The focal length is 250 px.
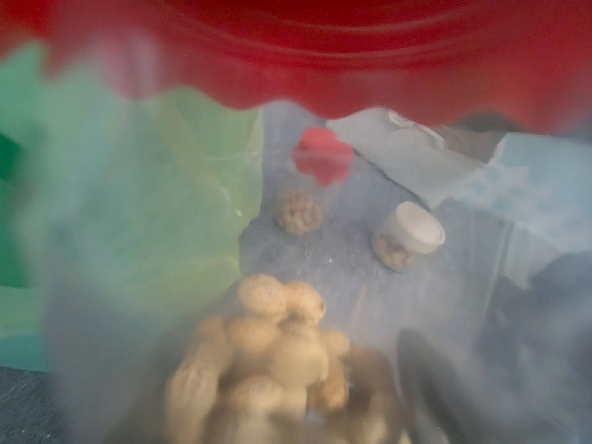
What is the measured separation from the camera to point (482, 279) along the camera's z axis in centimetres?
42.0

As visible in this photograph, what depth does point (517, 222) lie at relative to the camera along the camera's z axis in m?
0.565

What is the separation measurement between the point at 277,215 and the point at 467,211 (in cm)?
46.6

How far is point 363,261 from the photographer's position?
35.8 centimetres

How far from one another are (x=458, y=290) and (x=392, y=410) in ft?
0.738

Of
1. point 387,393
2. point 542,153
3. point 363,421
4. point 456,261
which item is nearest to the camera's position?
point 363,421

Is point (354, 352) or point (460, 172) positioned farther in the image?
point (460, 172)

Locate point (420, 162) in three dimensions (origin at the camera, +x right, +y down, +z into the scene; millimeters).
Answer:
(246, -110, 478)

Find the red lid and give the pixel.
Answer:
[329, 50]

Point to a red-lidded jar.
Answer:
(323, 160)

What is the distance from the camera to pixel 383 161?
0.526 m

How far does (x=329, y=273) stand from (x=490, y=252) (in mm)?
372

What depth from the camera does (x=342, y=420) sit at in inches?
2.58

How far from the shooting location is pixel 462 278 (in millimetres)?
407

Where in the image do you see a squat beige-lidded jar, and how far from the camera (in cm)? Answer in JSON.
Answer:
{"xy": [409, 237], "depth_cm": 32.2}

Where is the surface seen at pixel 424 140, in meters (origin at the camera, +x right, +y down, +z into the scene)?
(0.241, -0.143, 0.455)

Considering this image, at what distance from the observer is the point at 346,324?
29.2cm

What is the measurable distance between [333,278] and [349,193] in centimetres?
17.9

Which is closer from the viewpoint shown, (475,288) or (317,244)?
(317,244)

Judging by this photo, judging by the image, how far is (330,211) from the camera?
40.3 centimetres
